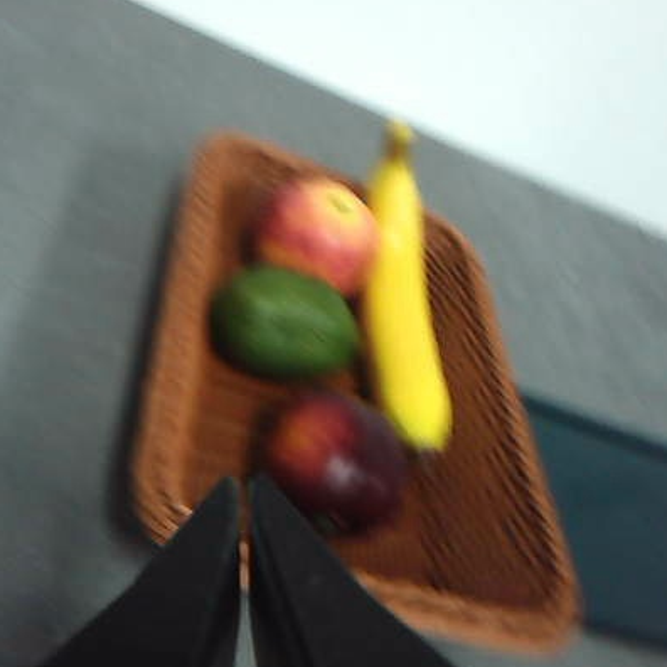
(1) After swapping the green fruit at <283, 324> with the banana, is the banana on the left or right side of the green fruit at <283, 324>, as seen by the camera?
Solution: left
(2) Is the green fruit at <283, 324>'s center x pixel coordinate less than the banana's?
Solution: yes
